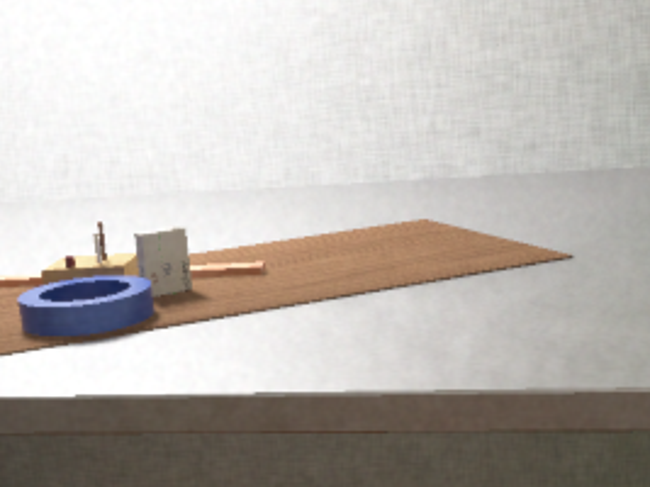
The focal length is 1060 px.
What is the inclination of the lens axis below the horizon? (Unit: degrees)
10 deg.
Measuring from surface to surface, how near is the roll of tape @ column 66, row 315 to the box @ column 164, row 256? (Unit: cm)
2 cm.
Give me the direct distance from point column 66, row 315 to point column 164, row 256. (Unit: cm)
14 cm.
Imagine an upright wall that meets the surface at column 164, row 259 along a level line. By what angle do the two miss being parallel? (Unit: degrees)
0 deg.
